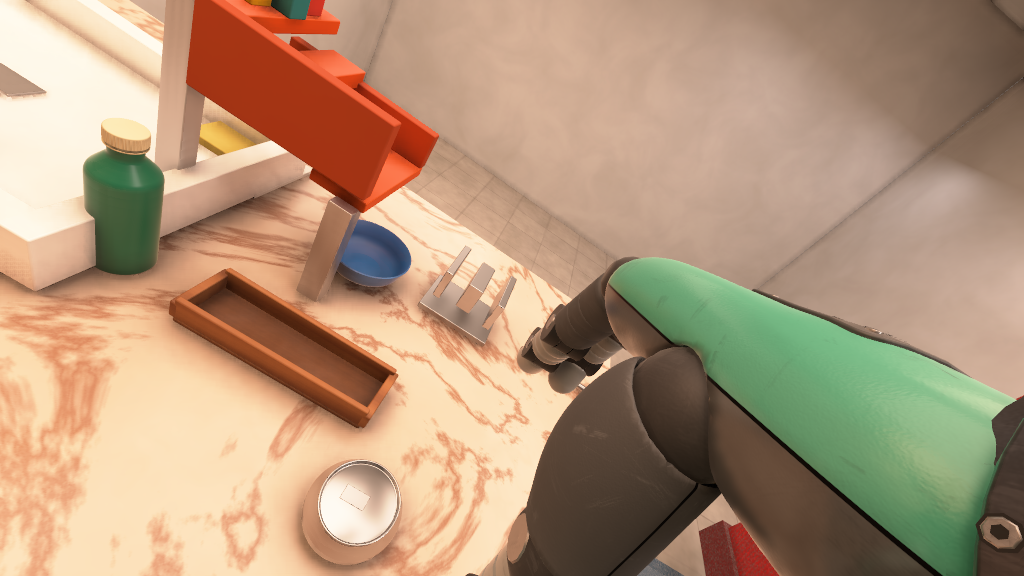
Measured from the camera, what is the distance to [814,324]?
82mm

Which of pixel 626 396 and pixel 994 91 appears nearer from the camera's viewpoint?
pixel 626 396

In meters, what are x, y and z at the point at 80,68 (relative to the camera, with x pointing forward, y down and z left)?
(0.576, -0.305, 0.600)

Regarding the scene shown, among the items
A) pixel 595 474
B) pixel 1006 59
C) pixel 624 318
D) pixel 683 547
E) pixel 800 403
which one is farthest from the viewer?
pixel 1006 59

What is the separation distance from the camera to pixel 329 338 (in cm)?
48.1

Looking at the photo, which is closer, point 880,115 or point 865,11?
point 865,11

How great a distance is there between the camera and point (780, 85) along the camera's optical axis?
2806 mm

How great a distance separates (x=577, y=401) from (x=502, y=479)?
45.3 cm

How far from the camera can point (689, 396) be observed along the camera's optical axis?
8.6 centimetres

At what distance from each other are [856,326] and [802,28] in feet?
11.559

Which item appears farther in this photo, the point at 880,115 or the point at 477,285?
the point at 880,115

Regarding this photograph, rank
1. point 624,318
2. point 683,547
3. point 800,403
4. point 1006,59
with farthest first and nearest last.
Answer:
point 1006,59 > point 683,547 > point 624,318 > point 800,403

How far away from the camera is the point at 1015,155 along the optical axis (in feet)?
7.515

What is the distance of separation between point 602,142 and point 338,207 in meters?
3.101

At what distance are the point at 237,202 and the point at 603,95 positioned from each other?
3.008 metres

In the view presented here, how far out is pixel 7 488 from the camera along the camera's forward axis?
0.956ft

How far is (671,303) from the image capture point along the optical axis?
0.358ft

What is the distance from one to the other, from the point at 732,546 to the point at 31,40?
2116mm

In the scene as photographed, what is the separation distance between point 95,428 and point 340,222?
0.271 m

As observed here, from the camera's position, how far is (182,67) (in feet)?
1.351

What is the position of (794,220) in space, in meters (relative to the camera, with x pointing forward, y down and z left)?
(3.218, -0.524, -2.194)

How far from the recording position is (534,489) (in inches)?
4.34

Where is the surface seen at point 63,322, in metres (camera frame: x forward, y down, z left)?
(0.377, 0.031, 0.408)
